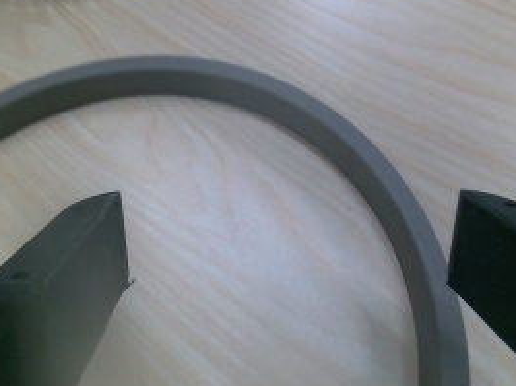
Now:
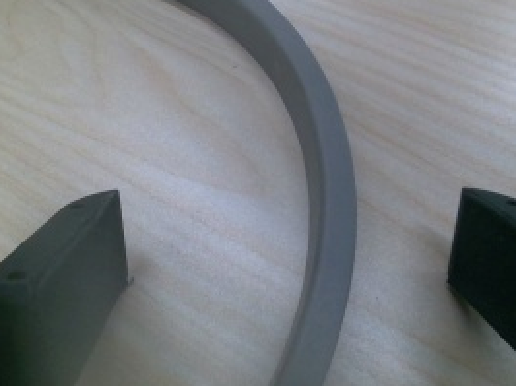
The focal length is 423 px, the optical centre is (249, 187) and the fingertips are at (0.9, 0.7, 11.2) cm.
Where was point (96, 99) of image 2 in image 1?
[227, 232]
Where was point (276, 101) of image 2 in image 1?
[387, 249]
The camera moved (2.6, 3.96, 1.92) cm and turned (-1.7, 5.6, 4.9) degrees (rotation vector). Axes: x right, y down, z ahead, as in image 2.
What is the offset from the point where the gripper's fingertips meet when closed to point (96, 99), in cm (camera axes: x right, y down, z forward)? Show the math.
Match in image 1: (227, 232)
Lens distortion: small
Without the rotation = (227, 232) rotated by (1.7, -5.6, -4.9) degrees = (189, 223)
Shift in y = 223 - 99 = 124 px
Pixels from centre = 223 - 187 = 36 px
Depth = (focal length * move down - pixels from centre * move ahead) / shift = (423 * 3.96 - 36 * 1.92) / 124 = (1675.08 - 69.12) / 124 = 1605.96 / 124 = 13.0 cm
Right of the camera = (x - centre x) * depth / focal length = (96 - 249) * 13.0 / 423 = -4.7 cm
Down from the camera = (y - centre y) * depth / focal length = (99 - 187) * 13.0 / 423 = -2.7 cm
From the fingertips = (right, down, depth) - fingertips = (-4.7, -2.7, 13.0) - (0.9, 0.7, 11.2) = (-5.6, -3.4, 1.8) cm
Between the fingers? no
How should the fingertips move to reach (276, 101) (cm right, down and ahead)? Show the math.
Match in image 1: (387, 249)
Lens distortion: small
Without the rotation = (387, 249) rotated by (1.7, -5.6, -4.9) degrees = (346, 225)
Shift in y = 225 - 101 = 124 px
Pixels from centre = 225 - 187 = 38 px
Depth = (focal length * move down - pixels from centre * move ahead) / shift = (423 * 3.96 - 38 * 1.92) / 124 = (1675.08 - 72.96) / 124 = 1602.12 / 124 = 12.9 cm
Right of the camera = (x - centre x) * depth / focal length = (276 - 249) * 12.9 / 423 = 0.8 cm
Down from the camera = (y - centre y) * depth / focal length = (101 - 187) * 12.9 / 423 = -2.6 cm
From the fingertips = (right, down, depth) - fingertips = (0.8, -2.6, 12.9) - (0.9, 0.7, 11.2) = (-0.1, -3.3, 1.7) cm
Between the fingers? no
